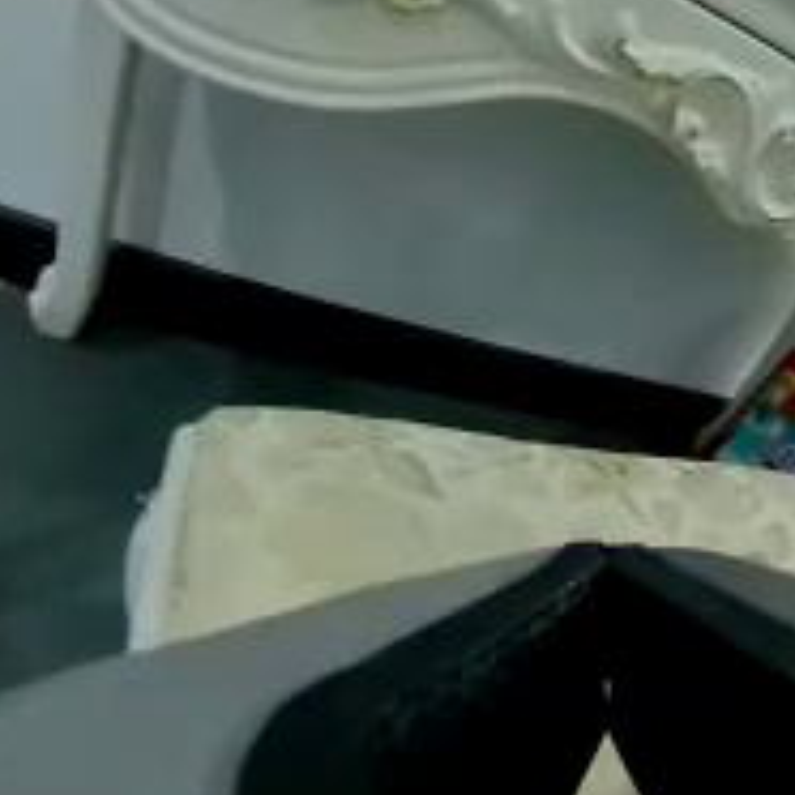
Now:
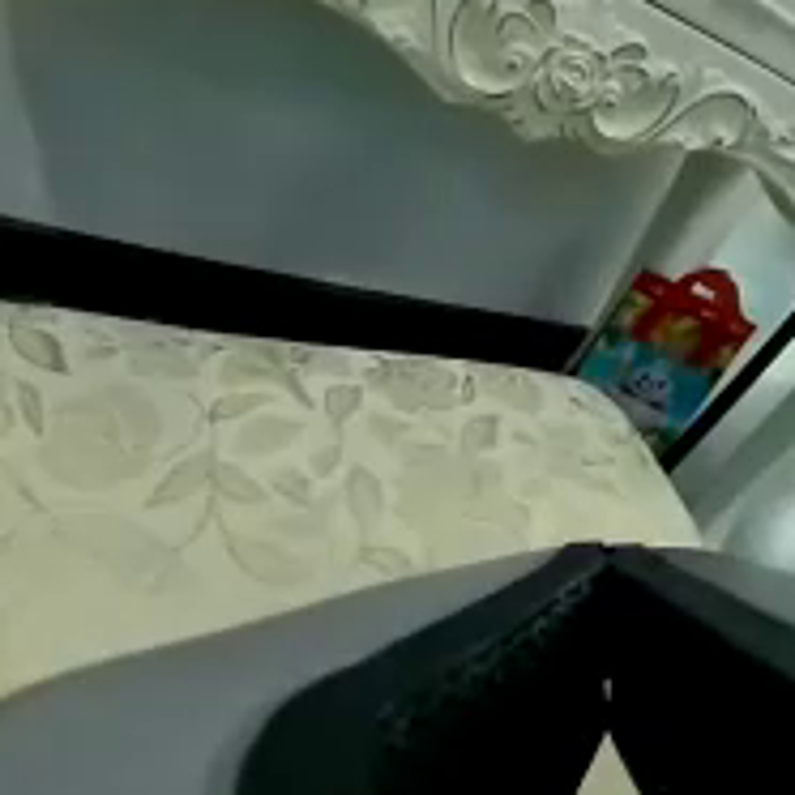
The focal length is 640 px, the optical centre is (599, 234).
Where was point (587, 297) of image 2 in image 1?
[729, 368]
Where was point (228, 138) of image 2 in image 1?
[410, 202]
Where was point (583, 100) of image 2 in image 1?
out of view
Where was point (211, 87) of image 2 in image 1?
[399, 153]
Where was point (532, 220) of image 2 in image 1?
[687, 292]
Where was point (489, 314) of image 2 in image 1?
[634, 380]
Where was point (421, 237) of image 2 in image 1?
[580, 304]
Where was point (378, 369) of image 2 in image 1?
[682, 479]
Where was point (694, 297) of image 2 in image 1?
out of view
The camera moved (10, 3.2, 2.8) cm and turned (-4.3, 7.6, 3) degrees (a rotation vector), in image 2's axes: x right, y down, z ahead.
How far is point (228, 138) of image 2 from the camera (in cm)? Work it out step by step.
Same point in image 1: (410, 202)
Lens distortion: too large to triangulate
Depth ≈ 66.4 cm
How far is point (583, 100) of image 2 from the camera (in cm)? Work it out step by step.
Same point in image 1: out of view, so can't triangulate
Depth ≈ 32.4 cm
